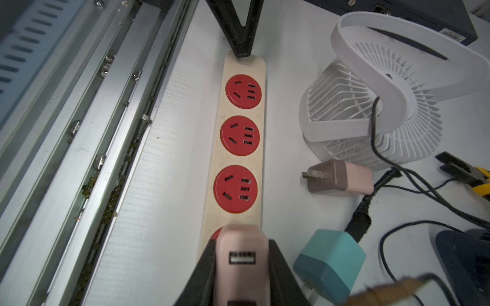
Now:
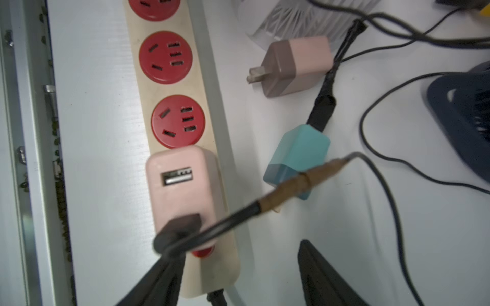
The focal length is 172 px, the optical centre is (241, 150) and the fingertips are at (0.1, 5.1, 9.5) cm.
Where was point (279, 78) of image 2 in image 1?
[332, 186]
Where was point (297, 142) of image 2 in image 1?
[338, 246]
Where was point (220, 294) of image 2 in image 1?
out of view
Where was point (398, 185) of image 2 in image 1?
out of view
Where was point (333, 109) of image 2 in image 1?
[368, 227]
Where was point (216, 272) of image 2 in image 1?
out of view
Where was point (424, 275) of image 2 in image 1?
out of view
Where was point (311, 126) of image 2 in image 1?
[350, 235]
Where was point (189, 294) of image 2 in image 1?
out of view
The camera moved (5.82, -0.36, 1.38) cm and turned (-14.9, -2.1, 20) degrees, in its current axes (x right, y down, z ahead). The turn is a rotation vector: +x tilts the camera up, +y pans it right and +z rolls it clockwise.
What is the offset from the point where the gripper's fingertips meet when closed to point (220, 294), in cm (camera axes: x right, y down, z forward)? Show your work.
Match in image 1: out of view, so can't triangulate
Depth ≈ 12.6 cm
Right of the camera ≈ -1.5 cm
Down from the camera ≈ 9.8 cm
From the fingertips = (right, down, depth) - fingertips = (-1.5, 9.8, 12.6) - (0.1, 5.1, 9.5) = (-1.6, 4.7, 3.1) cm
Between the fingers? no
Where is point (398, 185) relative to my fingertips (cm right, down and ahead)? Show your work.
Match in image 1: out of view, so can't triangulate
Depth ≈ 16.7 cm
Right of the camera ≈ 15.3 cm
Down from the camera ≈ 3.2 cm
From the fingertips = (right, down, depth) - fingertips = (15.3, 3.2, 16.7) - (0.1, 5.1, 9.5) = (15.2, -1.9, 7.2) cm
Between the fingers? no
